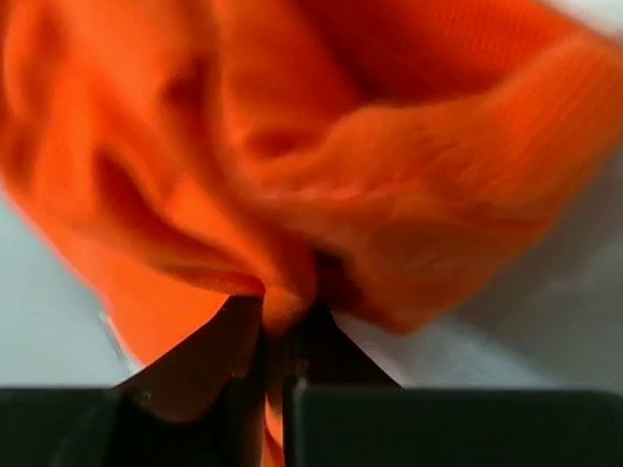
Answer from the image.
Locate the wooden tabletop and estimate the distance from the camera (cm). This image doesn't seem to have a wooden tabletop in it.
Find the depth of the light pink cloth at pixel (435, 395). I'd need a view that shows the light pink cloth, and this one doesn't.
Looking at this photo, what's the depth of the surface at (128, 186)? 12 cm
Am I right that the surface at (613, 142) is closer to the camera than the surface at (424, 329), or not? Yes
